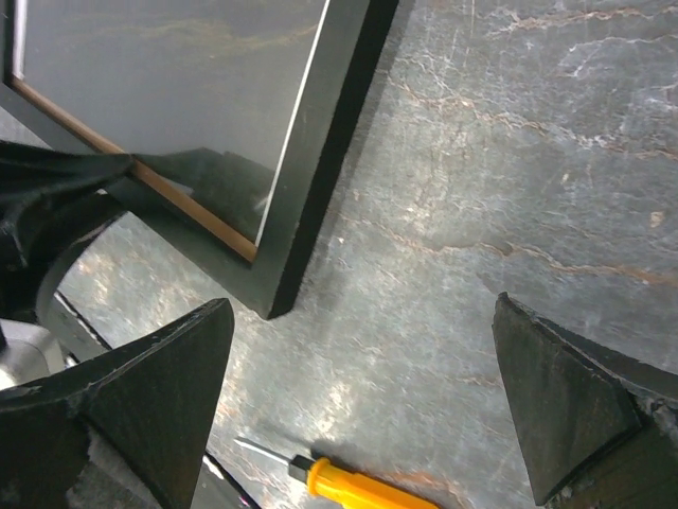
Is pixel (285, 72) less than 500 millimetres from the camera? yes
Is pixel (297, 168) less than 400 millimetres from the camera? yes
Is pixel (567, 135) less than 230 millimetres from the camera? yes
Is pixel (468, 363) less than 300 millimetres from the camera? yes
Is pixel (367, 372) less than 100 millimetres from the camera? no
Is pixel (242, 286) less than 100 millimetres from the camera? no
